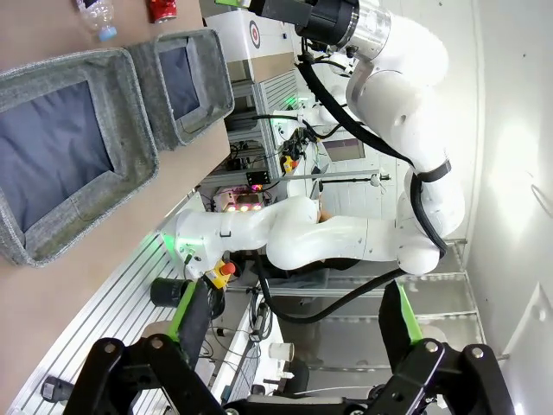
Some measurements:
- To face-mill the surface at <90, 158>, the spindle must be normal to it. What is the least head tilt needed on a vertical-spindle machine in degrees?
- About 2 degrees
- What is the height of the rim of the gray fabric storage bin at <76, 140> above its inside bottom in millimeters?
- About 75 mm
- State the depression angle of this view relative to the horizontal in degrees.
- About 16 degrees
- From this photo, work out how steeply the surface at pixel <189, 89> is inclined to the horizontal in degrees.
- About 2 degrees
